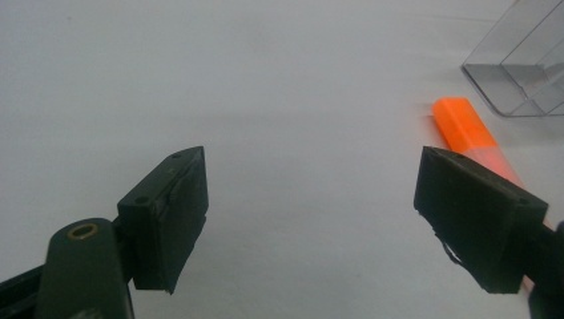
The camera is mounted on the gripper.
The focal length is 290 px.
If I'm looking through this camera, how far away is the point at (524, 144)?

19.9 centimetres

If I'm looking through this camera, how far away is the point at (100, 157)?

13.8 centimetres

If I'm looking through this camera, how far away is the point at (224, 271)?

12.0 centimetres

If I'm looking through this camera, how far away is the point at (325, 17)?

24.4 centimetres

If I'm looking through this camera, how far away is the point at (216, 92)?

17.4 centimetres

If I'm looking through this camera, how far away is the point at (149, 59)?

18.0 centimetres

